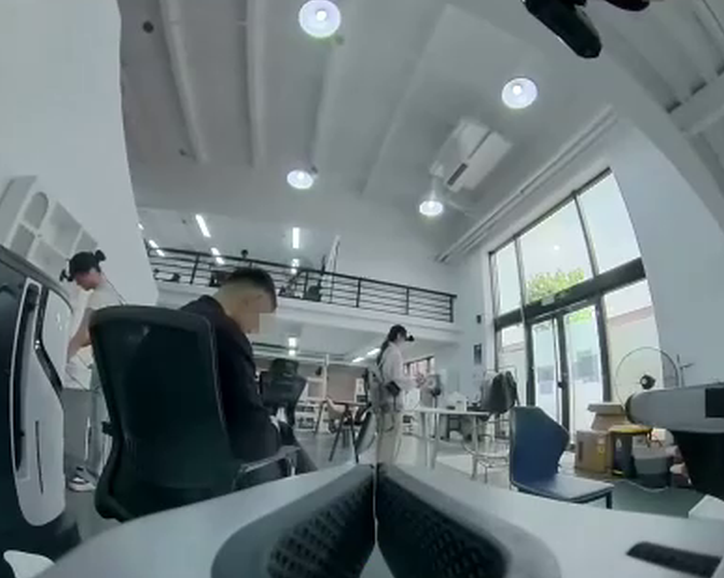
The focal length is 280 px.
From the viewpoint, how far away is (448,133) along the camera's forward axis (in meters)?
5.43

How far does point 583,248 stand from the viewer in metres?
4.29

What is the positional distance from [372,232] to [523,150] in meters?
4.09

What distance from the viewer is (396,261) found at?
769.7 cm

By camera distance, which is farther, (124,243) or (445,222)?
(445,222)

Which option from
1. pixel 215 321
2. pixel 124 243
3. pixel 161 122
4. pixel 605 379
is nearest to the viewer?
pixel 215 321

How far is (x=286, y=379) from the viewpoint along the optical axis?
2.89 m

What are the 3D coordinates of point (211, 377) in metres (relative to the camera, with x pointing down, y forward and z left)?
(0.190, 0.569, 0.338)

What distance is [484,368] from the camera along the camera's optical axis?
230.06 inches

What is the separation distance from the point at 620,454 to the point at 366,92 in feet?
22.66

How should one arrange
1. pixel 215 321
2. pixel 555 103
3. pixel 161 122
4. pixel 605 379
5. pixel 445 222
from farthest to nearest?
pixel 445 222 > pixel 161 122 > pixel 555 103 > pixel 605 379 > pixel 215 321

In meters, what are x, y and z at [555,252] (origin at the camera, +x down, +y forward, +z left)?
(-0.817, 4.948, -3.797)

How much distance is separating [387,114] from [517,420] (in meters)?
5.90

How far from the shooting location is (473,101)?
470.1 cm

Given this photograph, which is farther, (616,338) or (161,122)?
(161,122)

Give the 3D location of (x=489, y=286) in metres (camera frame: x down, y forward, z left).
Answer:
(-0.121, 6.570, -3.127)

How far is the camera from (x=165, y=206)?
6.06m

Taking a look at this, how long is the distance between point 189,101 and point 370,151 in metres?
4.00

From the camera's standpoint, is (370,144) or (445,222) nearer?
(370,144)

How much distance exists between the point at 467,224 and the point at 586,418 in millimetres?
5273

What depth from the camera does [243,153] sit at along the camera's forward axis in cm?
644.3

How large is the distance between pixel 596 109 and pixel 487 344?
5.13 meters

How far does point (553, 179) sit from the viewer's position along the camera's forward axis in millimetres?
4799
